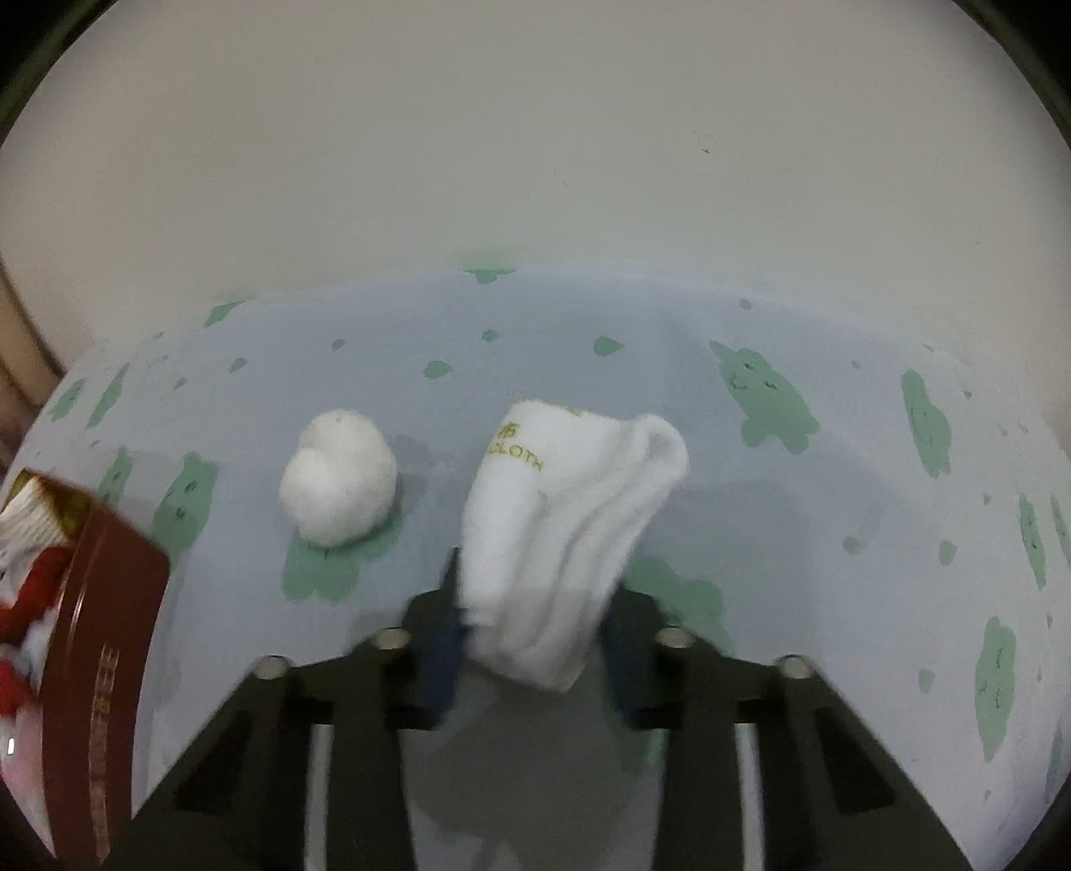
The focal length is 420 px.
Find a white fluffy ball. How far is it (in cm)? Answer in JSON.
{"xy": [339, 486], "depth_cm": 11.2}
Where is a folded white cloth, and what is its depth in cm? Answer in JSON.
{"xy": [569, 516], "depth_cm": 10.1}
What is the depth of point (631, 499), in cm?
10.2
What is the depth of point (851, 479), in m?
0.136
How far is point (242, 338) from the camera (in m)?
0.209
